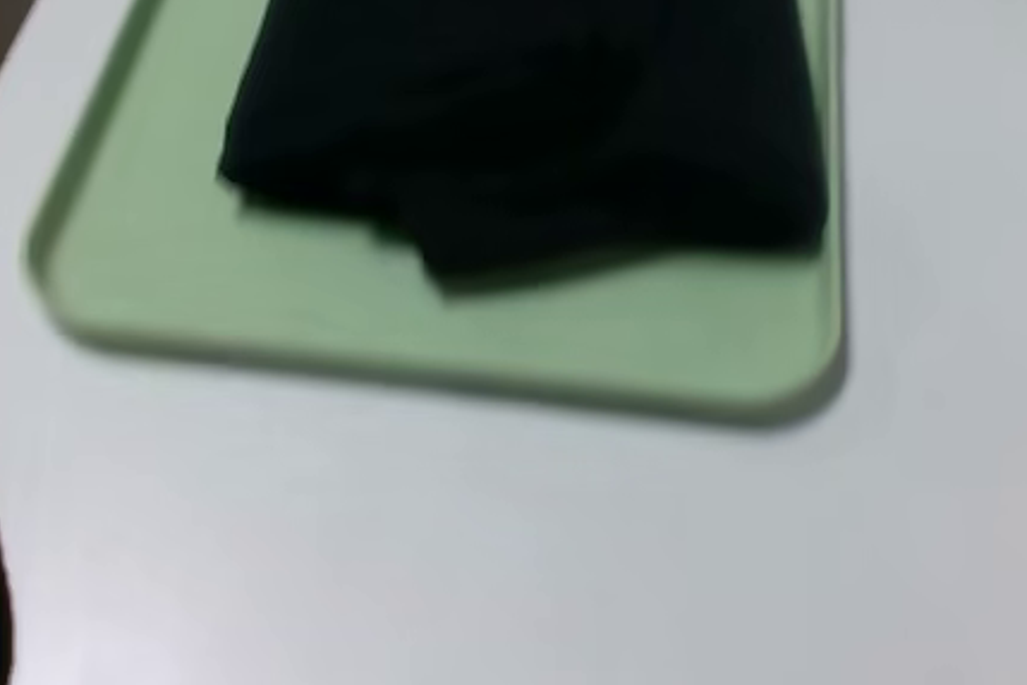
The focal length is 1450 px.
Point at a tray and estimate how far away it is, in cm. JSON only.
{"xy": [147, 257], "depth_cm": 48.1}
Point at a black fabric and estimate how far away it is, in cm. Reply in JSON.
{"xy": [530, 51], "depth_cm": 45.8}
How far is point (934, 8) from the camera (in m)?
0.57
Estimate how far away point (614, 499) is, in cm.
43.2
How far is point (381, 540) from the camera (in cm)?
42.1
